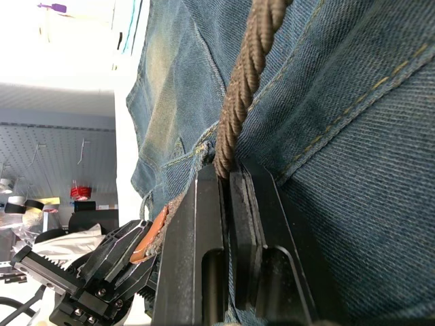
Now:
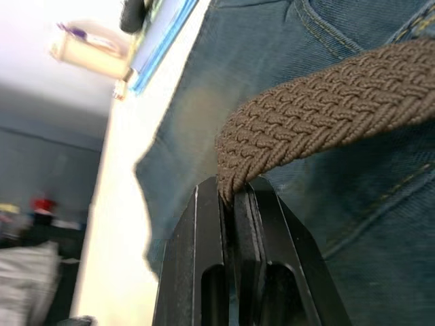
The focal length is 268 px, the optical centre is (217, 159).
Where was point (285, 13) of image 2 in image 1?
out of view
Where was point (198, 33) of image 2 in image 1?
out of view
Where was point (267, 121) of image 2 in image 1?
moved
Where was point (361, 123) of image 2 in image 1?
moved
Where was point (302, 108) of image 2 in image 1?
moved
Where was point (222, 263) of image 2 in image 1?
on the gripper
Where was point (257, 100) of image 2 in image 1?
moved
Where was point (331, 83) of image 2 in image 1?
moved
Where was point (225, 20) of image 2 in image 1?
out of view
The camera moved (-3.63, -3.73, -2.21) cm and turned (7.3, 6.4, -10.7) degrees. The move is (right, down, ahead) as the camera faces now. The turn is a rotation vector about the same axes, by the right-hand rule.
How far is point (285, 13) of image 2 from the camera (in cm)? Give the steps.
Same point in image 1: out of view, so can't triangulate
Estimated depth ≈ 18.9 cm
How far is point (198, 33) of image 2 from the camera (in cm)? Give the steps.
Same point in image 1: out of view, so can't triangulate
Estimated depth ≈ 33.6 cm
